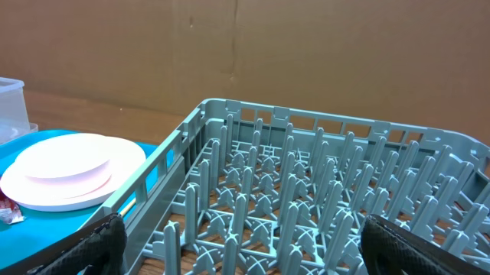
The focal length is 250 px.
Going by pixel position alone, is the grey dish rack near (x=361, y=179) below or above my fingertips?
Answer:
above
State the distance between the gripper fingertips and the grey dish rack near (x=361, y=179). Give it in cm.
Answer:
approximately 28.1 centimeters
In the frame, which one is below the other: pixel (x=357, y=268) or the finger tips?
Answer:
pixel (x=357, y=268)
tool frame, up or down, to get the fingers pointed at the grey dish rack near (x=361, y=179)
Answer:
down
